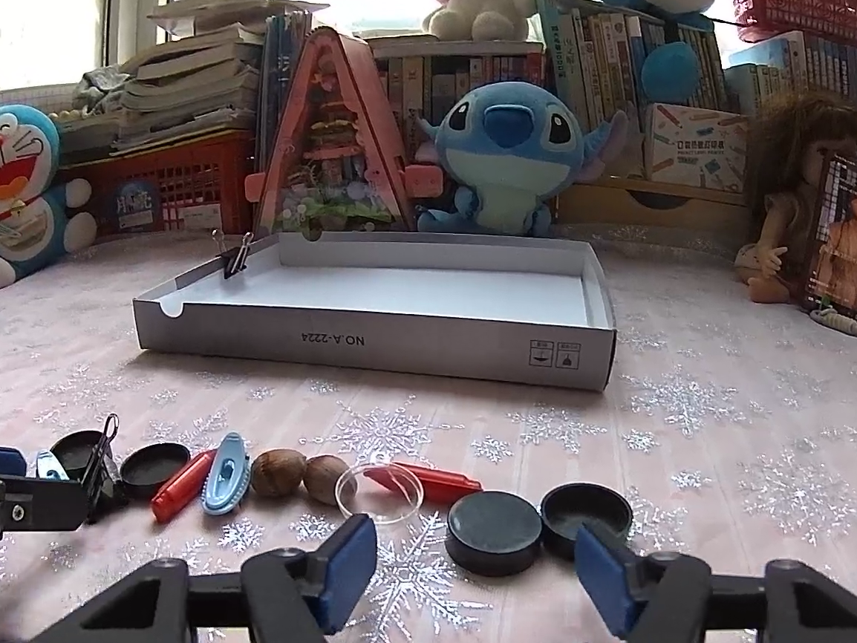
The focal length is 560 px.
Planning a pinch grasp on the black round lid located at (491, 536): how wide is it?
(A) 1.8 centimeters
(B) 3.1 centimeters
B
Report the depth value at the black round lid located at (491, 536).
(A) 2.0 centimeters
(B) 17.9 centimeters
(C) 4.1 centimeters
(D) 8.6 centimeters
B
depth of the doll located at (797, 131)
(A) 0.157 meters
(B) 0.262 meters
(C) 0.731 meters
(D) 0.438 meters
D
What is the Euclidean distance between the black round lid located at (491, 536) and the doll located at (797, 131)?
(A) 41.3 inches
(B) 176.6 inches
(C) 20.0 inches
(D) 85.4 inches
C
